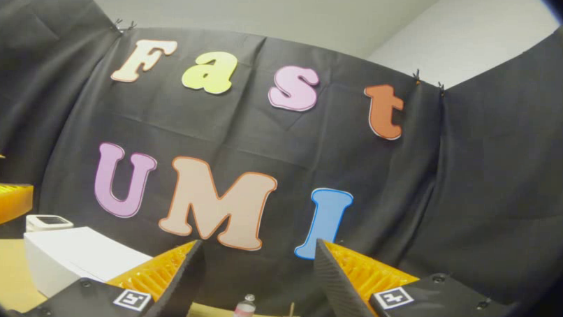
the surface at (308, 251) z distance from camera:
72 cm.
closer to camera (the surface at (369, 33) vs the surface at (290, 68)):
The surface at (290, 68).
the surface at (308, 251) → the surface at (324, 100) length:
65 cm.
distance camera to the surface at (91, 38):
62 cm.
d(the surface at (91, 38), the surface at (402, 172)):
158 cm.
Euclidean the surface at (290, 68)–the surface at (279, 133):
33 cm.
